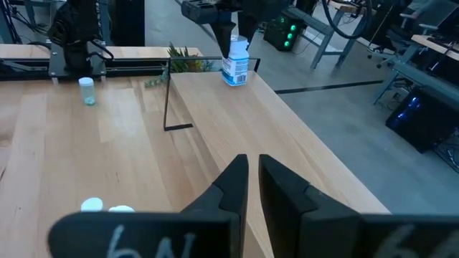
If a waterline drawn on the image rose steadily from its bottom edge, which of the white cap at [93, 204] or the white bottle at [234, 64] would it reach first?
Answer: the white cap
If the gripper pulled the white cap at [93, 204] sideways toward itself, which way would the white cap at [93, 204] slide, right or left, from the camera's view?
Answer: right
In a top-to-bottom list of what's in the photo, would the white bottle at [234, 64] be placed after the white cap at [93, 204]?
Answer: no
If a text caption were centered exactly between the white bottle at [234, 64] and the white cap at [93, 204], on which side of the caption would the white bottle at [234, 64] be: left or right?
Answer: right
